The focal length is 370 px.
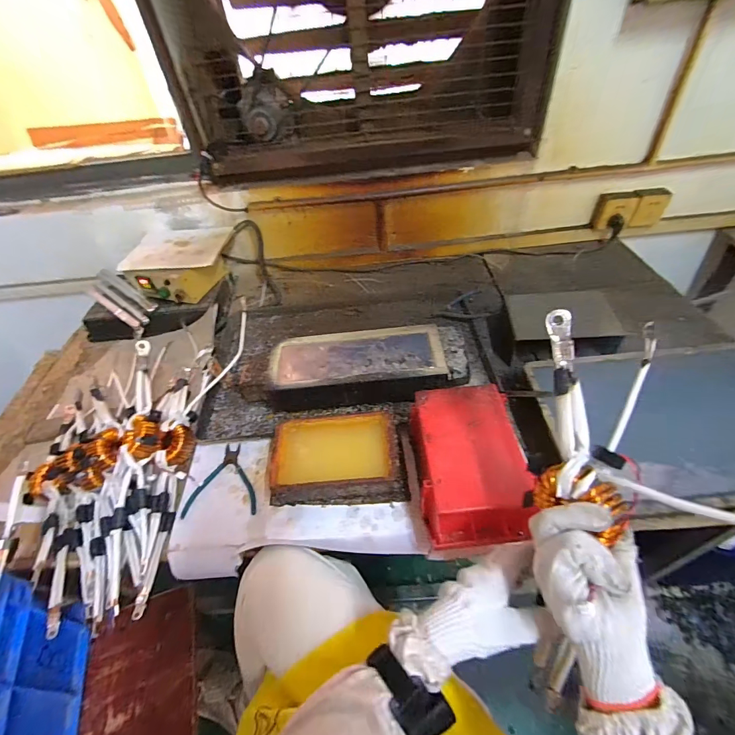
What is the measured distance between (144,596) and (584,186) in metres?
1.354

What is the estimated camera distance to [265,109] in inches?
37.95

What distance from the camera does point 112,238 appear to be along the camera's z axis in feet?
3.868

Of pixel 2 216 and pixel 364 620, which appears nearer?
pixel 364 620

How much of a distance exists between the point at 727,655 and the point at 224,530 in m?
1.525

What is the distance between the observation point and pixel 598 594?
0.306 m

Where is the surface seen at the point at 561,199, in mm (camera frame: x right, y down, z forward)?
(546, -473, 1055)

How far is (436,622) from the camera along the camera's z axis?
34.6cm

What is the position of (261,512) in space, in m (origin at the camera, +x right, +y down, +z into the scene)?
(-0.177, 0.241, 0.624)

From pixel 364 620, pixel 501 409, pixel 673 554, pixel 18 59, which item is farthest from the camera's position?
pixel 673 554

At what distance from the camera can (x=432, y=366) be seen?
0.703 metres

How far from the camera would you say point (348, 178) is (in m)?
1.015

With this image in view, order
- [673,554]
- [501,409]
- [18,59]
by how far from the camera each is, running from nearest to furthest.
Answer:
[501,409] → [18,59] → [673,554]

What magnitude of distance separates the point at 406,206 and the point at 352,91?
0.304m

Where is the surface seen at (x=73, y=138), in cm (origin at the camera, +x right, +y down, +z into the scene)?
(-80.3, -62.6, 102.0)

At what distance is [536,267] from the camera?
1.069 meters

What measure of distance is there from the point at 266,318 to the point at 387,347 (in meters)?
0.402

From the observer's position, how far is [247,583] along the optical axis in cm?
52.5

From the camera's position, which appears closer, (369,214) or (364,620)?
(364,620)

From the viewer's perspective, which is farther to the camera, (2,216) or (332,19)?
(2,216)

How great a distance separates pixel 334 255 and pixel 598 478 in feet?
3.168

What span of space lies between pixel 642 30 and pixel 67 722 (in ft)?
5.282

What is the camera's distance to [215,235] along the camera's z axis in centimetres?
105.5
